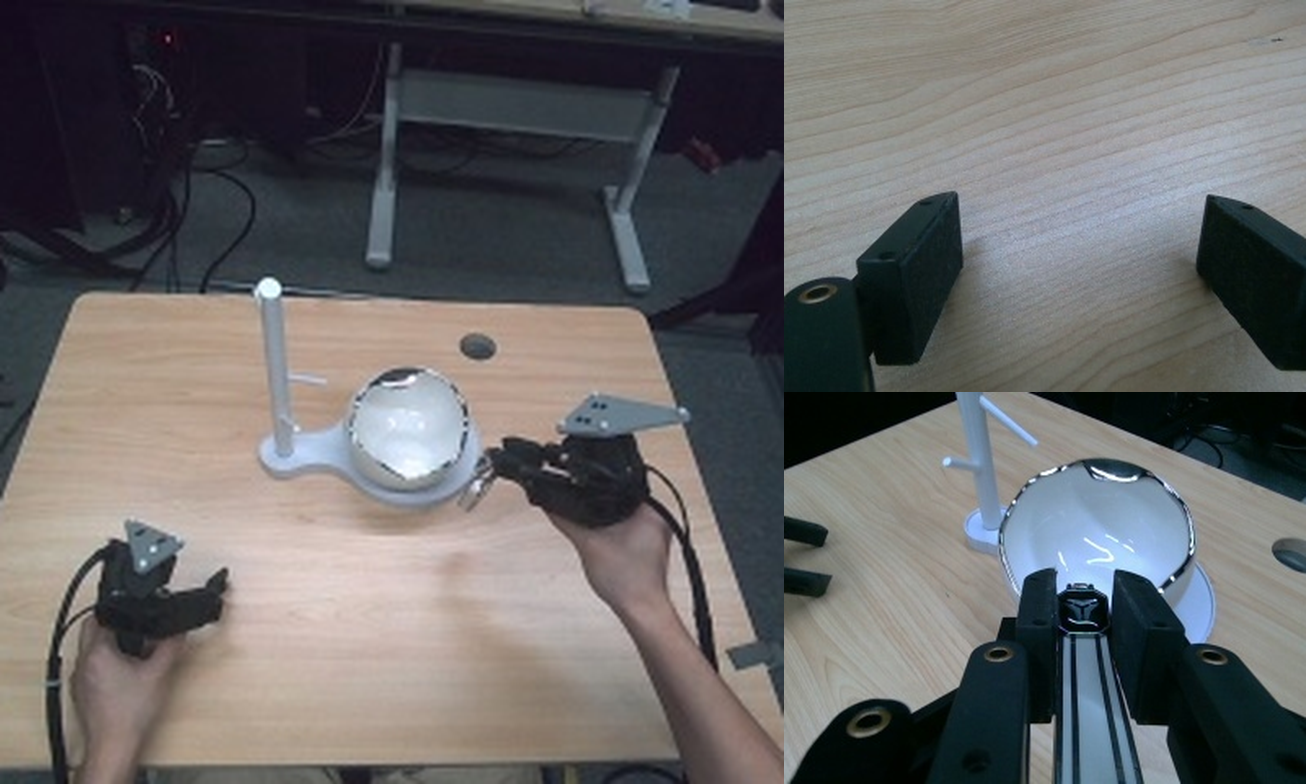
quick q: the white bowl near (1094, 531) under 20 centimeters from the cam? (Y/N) N
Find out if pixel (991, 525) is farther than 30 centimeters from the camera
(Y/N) Y
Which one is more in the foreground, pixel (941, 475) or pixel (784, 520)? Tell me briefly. Between pixel (784, 520) and pixel (941, 475), the nearer to the camera turns out to be pixel (784, 520).
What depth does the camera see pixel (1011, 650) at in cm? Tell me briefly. The camera sees pixel (1011, 650) at a depth of 7.2 centimeters.
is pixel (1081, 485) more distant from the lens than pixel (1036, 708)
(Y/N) Y
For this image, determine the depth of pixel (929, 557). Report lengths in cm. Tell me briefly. Looking through the camera, pixel (929, 557) is about 35.9 centimeters away.
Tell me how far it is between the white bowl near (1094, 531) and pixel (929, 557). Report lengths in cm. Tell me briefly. distance from the white bowl near (1094, 531) to pixel (929, 557) is roughly 17.0 centimeters
